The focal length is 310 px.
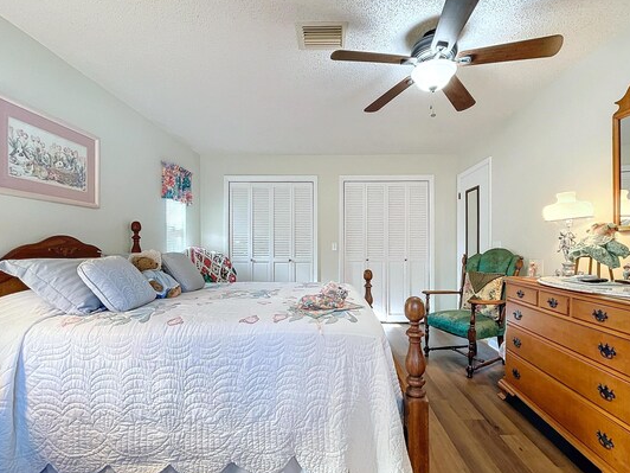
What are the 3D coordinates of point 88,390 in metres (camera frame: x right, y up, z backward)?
(-0.97, -0.67, -1.38)

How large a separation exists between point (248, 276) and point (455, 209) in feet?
10.5

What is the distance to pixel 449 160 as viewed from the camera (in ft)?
14.3

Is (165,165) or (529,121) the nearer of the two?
(529,121)

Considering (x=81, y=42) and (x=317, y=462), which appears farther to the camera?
(x=81, y=42)

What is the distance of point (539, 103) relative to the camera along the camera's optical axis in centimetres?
255

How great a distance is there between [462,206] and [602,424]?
125 inches

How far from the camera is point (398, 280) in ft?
14.6

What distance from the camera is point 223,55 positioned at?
2137 mm

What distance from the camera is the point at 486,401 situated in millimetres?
2214

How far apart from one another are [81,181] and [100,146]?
1.27 feet

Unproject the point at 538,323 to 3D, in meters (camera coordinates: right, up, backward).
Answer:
(1.44, -0.56, -1.87)

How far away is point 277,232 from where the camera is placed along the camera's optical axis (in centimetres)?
457

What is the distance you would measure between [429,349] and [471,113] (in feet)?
7.90

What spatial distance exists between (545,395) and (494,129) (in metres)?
2.71

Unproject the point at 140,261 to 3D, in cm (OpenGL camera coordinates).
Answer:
(-131, -19, -241)

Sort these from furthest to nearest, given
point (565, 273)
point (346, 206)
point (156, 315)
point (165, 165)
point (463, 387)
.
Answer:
point (346, 206) → point (165, 165) → point (463, 387) → point (565, 273) → point (156, 315)

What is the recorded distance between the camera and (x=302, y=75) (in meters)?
2.34

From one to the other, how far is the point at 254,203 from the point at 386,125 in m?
2.22

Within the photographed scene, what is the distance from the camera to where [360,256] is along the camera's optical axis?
452cm

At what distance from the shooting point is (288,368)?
52.9 inches

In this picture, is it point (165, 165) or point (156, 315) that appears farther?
point (165, 165)

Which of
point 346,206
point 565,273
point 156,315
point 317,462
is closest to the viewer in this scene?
point 317,462
